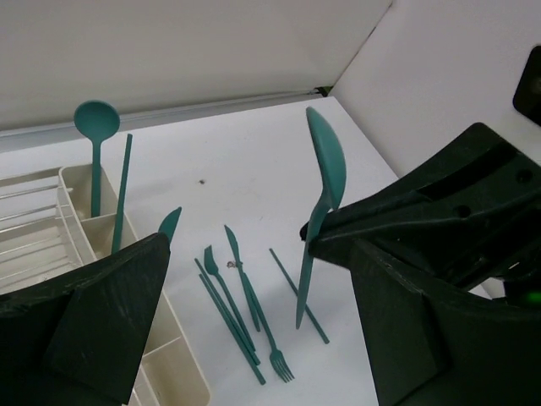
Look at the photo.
If the robot grabbed the fork at (x=276, y=359) when it meant to grab the thin handle at (x=96, y=145), did it err to the left or right? Answer: right
If the photo is flipped horizontally, on which side of the spoon at (x=96, y=118) would the fork at (x=276, y=359) appear: right or left? Answer: left
Sorting objects by depth in ascending order, with depth measured from the camera, which comes last, the fork at (x=276, y=359) or the thin handle at (x=96, y=145)? Answer: the fork
